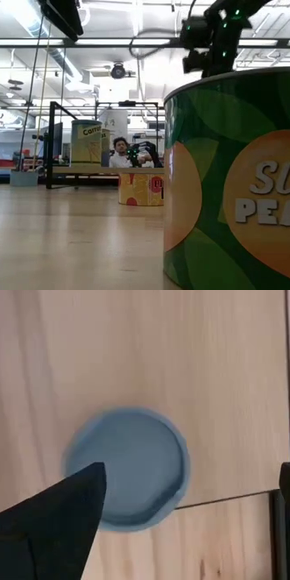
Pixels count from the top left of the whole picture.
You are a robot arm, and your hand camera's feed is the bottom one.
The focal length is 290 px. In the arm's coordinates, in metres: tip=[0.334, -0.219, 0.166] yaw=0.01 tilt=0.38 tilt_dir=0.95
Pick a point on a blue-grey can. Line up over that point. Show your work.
Blue-grey can: at (126, 468)
Going straight down, the gripper lands at: (172, 454)
Offset right in the image ≈ -0.024 m
Offset up in the image ≈ -0.006 m
Image right, in the arm's axes = (cos(yaw), sin(yaw)) = (cos(0.01), sin(0.01)) = (1.000, 0.010)
Image up, in the arm's axes = (-sin(yaw), cos(yaw)) = (-0.010, 1.000)
Move = offset right × image right + offset up × image up = -0.024 × (1.000, 0.010) + (-0.006) × (-0.010, 1.000) = (-0.024, -0.006) m
New position = tip + move = (0.334, -0.219) + (-0.024, -0.006) = (0.310, -0.225) m
Length of the move = √((-0.024)² + (-0.006)²) = 0.025 m
Lined up before moving (within 0.02 m)? 0.025 ≥ 0.02, so no
